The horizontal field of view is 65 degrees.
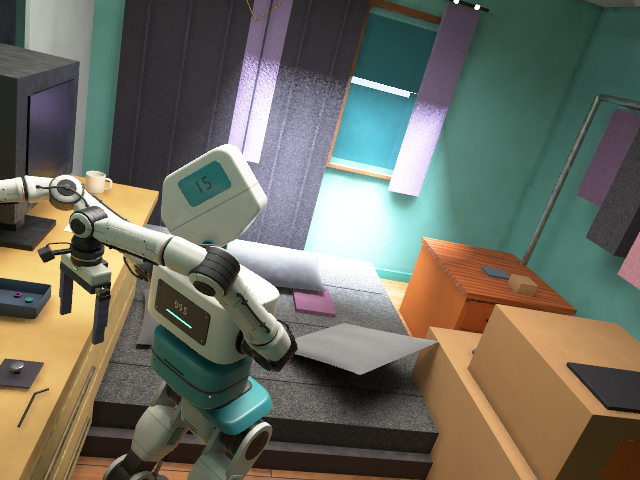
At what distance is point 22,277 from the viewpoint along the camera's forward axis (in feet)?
5.506

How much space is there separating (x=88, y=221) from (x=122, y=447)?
147.4 cm

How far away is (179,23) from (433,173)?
229.0cm

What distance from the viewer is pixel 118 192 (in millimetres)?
2568

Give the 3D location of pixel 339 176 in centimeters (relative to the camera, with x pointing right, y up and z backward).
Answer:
(16.2, 52.7, -413.0)

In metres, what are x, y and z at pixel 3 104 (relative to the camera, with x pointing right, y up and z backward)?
(-0.937, 0.401, -1.473)

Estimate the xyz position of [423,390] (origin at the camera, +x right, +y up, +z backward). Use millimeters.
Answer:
(551, -801, -2646)

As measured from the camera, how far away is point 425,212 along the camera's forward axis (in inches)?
172.25

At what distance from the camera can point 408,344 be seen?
2524 mm

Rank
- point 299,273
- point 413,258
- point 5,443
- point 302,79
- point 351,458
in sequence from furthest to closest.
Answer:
point 413,258 → point 302,79 → point 299,273 → point 351,458 → point 5,443

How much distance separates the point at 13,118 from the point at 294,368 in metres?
1.706

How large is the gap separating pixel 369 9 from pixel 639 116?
191.0 cm

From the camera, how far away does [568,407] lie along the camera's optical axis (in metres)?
1.745

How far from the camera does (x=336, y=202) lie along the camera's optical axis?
4.220m

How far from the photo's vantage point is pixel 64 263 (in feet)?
3.643

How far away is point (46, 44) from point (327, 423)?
2094 mm

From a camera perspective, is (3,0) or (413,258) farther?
(413,258)

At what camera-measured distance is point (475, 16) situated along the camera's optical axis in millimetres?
3639

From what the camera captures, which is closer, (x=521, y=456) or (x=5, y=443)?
(x=5, y=443)

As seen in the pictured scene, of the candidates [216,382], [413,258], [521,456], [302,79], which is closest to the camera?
[216,382]

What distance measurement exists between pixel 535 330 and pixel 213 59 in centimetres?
273.6

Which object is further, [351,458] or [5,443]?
[351,458]

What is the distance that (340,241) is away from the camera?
4.375m
